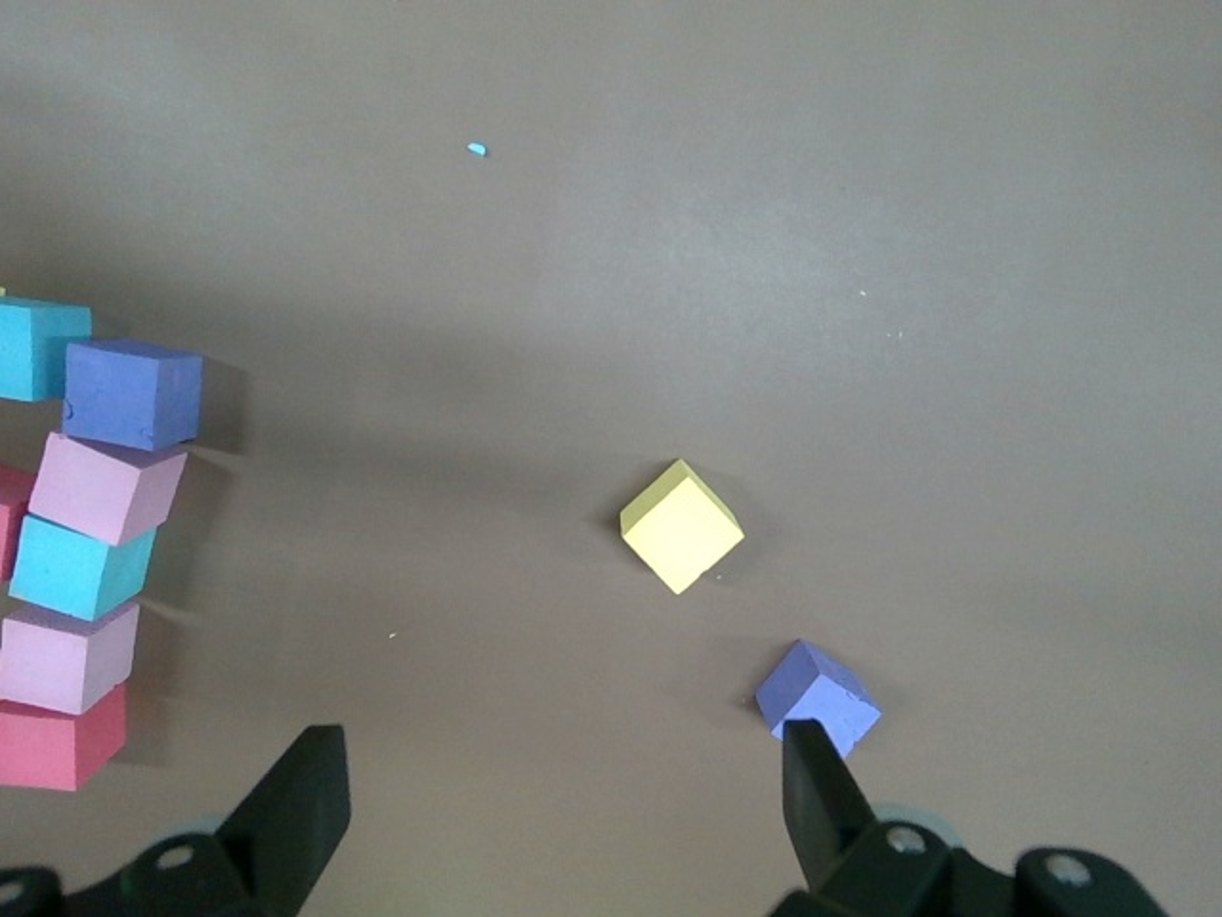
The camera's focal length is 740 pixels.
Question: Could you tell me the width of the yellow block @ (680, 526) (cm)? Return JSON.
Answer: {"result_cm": 7}

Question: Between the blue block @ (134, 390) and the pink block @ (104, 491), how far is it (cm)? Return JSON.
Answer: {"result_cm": 7}

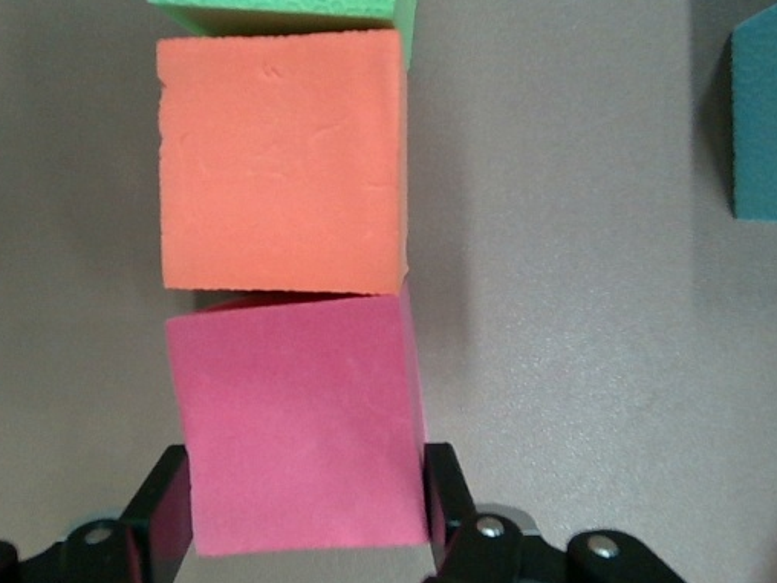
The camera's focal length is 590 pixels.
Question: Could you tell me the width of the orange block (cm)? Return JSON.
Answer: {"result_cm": 6}

